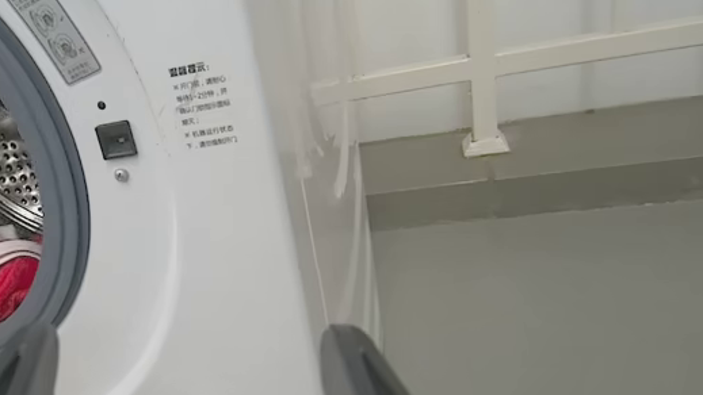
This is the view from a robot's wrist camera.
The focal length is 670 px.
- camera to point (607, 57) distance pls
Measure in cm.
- Maybe 106.9 cm.
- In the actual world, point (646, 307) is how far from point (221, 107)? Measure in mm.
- Around 717 mm, point to point.
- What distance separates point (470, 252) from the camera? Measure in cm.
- Roughly 105.0 cm from the viewpoint.
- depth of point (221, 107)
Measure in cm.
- 32.6 cm, roughly.
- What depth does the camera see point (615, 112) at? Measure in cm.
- Point (615, 112) sits about 118.6 cm away.
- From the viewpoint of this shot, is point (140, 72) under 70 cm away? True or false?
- True.
